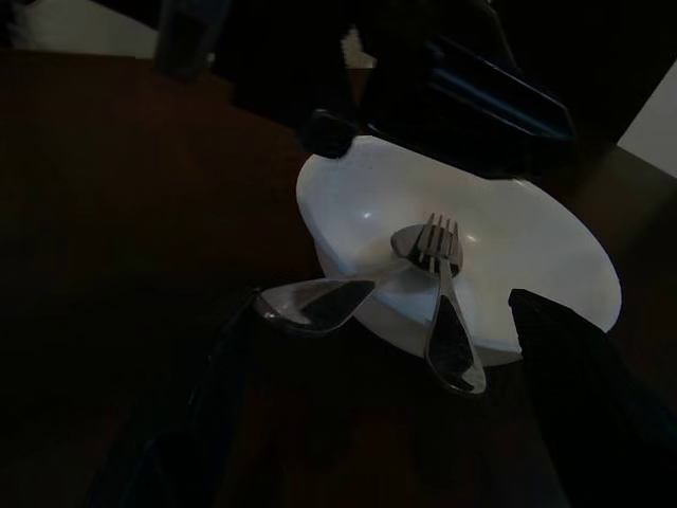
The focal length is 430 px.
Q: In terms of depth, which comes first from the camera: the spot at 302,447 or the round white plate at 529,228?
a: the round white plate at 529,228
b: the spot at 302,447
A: b: the spot at 302,447
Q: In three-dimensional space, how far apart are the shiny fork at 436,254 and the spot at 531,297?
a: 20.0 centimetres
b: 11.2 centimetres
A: b: 11.2 centimetres
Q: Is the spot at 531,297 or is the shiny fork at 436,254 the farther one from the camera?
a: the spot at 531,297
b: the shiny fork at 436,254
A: b: the shiny fork at 436,254
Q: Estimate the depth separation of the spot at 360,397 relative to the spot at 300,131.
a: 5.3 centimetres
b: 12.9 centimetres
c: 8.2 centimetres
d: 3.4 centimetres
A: c: 8.2 centimetres
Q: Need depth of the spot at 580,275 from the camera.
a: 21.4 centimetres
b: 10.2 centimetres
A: a: 21.4 centimetres
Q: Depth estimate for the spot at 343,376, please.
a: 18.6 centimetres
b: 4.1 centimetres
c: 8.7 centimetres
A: a: 18.6 centimetres
